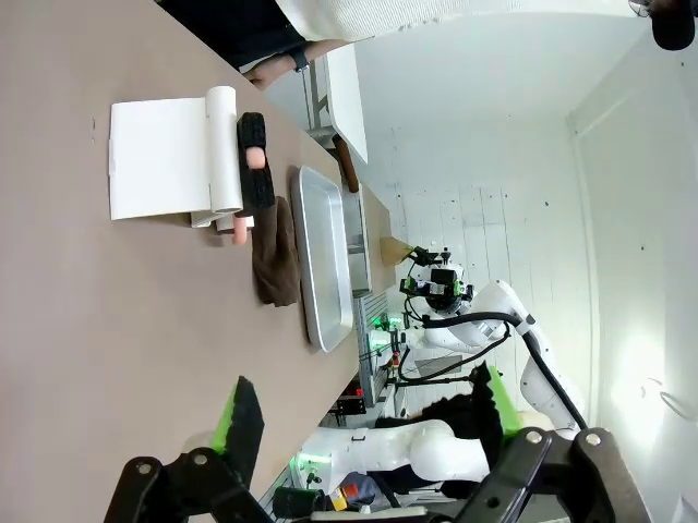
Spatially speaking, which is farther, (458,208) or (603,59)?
(458,208)

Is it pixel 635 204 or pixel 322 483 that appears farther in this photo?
pixel 635 204

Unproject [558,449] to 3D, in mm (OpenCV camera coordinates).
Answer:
(57, 47, 94)

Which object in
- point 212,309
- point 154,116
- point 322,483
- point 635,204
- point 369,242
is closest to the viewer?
point 154,116

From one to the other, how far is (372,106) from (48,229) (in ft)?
12.400

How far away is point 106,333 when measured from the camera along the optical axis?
0.260 m

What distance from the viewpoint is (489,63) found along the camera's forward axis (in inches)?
105.88

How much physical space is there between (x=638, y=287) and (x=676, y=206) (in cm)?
86.3

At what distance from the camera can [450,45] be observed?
2503 mm

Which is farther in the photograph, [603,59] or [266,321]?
[603,59]

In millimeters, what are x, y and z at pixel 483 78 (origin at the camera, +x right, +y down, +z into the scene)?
(1079, -1725, 2928)

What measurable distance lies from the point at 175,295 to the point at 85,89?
0.685 feet

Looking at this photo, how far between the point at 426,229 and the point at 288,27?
361.3cm

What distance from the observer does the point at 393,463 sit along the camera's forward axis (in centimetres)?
89.3

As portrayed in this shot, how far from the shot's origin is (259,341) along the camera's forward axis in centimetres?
52.0

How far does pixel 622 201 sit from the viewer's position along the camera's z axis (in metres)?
2.676

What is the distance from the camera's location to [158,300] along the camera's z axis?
328 mm

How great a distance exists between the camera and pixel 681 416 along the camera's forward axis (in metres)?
1.859

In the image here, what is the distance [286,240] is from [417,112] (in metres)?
3.590

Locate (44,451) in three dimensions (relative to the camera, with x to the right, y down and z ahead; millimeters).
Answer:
(-203, 111, 181)

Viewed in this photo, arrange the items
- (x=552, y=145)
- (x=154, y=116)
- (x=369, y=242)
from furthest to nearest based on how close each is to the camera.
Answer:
(x=552, y=145)
(x=369, y=242)
(x=154, y=116)

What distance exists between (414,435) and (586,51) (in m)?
2.919

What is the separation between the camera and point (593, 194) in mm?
3269
